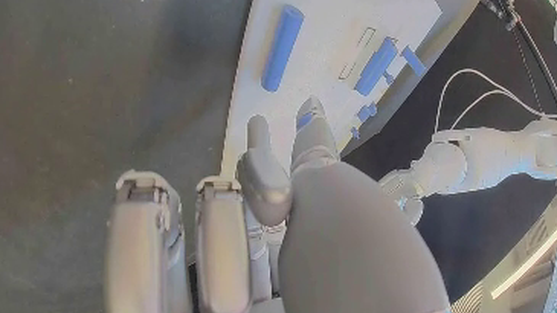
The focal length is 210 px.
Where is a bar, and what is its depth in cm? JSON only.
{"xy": [281, 46], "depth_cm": 12.0}
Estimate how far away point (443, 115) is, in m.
0.658
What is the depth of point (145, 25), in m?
0.068
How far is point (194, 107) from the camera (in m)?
0.128
